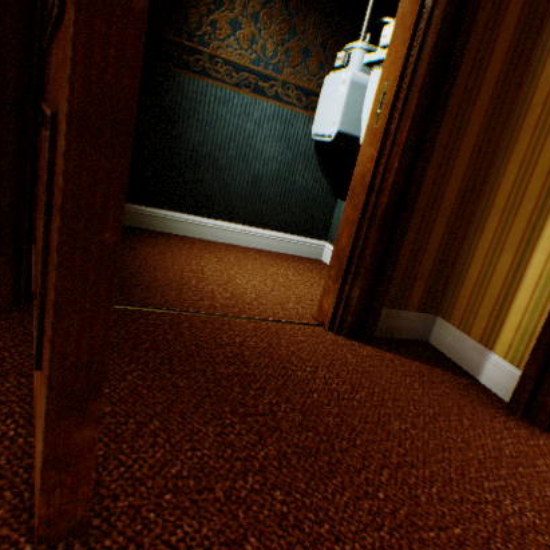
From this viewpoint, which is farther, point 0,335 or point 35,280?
point 0,335

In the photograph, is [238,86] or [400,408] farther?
[238,86]

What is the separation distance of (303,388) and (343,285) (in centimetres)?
71

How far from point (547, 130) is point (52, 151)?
6.29 ft

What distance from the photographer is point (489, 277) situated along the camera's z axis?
198cm

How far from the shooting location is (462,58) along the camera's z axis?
177 centimetres

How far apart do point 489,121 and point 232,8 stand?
6.51 feet

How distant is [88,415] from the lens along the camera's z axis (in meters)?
0.74

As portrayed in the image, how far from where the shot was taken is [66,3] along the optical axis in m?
0.73

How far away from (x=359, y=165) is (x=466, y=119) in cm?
53

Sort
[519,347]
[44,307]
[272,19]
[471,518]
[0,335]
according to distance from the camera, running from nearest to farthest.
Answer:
1. [44,307]
2. [471,518]
3. [0,335]
4. [519,347]
5. [272,19]

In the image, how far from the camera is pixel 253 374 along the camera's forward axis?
60.8 inches

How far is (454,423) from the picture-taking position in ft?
4.87

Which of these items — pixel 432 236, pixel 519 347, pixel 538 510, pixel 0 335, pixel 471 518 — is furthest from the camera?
pixel 432 236

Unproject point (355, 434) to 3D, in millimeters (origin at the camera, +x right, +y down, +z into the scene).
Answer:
(258, 507, 1298)

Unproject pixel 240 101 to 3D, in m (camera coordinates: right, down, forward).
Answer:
(-0.23, -1.25, 3.27)

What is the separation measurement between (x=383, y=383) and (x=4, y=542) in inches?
51.0

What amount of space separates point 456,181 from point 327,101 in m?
1.42

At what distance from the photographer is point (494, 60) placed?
1.92 metres

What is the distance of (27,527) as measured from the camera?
0.81 m

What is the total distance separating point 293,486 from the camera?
3.37ft

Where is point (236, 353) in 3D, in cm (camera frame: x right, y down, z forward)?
(-14, 31, 167)
